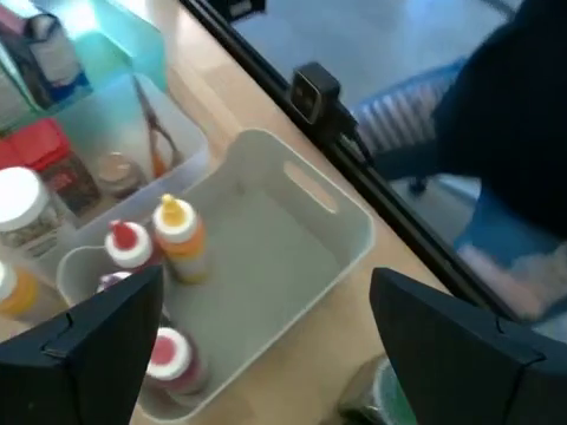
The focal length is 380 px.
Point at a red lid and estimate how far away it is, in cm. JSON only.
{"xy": [125, 236], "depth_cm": 24.0}
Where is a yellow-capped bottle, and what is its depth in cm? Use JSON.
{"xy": [2, 287], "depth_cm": 24.6}
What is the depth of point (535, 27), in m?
0.456
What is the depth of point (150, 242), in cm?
25.8
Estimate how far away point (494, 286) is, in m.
0.586
